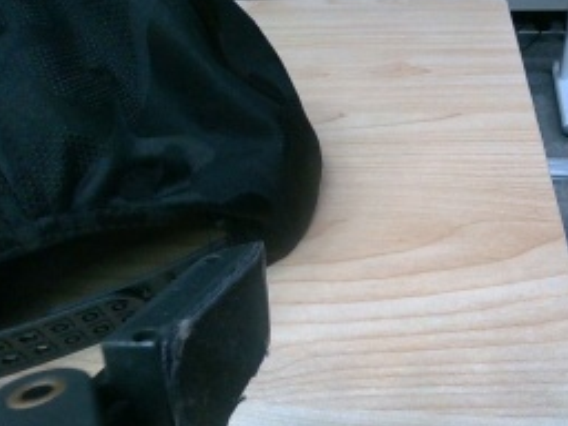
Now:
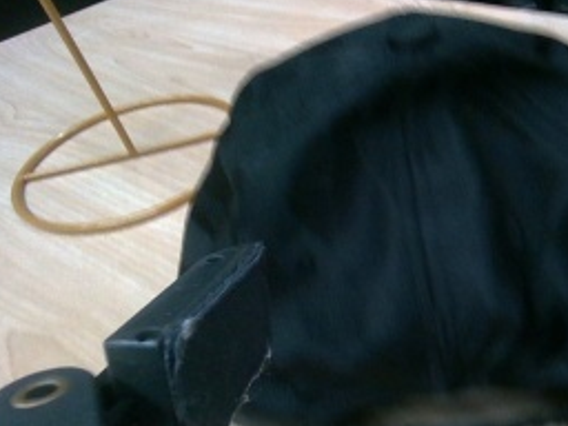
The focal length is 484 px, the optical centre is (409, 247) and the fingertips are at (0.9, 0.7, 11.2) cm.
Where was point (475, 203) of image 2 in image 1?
[21, 32]
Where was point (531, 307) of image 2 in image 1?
[126, 135]
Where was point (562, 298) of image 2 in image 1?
[171, 124]
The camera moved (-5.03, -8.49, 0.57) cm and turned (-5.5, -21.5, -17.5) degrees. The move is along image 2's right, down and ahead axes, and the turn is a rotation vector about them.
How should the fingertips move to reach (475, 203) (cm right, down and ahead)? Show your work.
Same point in image 1: (21, 32)
Lens distortion: small
With the camera's turn undone = (21, 32) rotated by (5.5, 21.5, 17.5) degrees = (319, -54)
Shift in y = -54 - 203 = -257 px
Pixels from centre = -54 - 247 = -301 px
Depth = (focal length * move down - pixels from centre * move ahead) / shift = (484 * (-8.49) - (-301) * 0.57) / (-257) = (-4109.16 - (-171.57)) / (-257) = -3937.59 / (-257) = 15.3 cm
Right of the camera = (x - centre x) * depth / focal length = (475 - 409) * 15.3 / 484 = 2.1 cm
Down from the camera = (y - centre y) * depth / focal length = (203 - 247) * 15.3 / 484 = -1.4 cm
From the fingertips = (right, down, depth) - fingertips = (2.1, -1.4, 15.3) - (0.9, 0.7, 11.2) = (1.2, -2.1, 4.1) cm
If I closed now, would that point be between the fingertips? no
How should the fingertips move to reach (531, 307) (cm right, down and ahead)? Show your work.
Same point in image 1: (126, 135)
Lens distortion: small
With the camera's turn undone = (126, 135) rotated by (5.5, 21.5, 17.5) degrees = (374, 54)
Shift in y = 54 - 307 = -253 px
Pixels from centre = 54 - 247 = -193 px
Depth = (focal length * move down - pixels from centre * move ahead) / shift = (484 * (-8.49) - (-193) * 0.57) / (-253) = (-4109.16 - (-110.01)) / (-253) = -3999.15 / (-253) = 15.8 cm
Right of the camera = (x - centre x) * depth / focal length = (531 - 409) * 15.8 / 484 = 4.0 cm
Down from the camera = (y - centre y) * depth / focal length = (307 - 247) * 15.8 / 484 = 2.0 cm
From the fingertips = (right, down, depth) - fingertips = (4.0, 2.0, 15.8) - (0.9, 0.7, 11.2) = (3.1, 1.3, 4.6) cm
If I closed now, would that point be between the fingertips? no
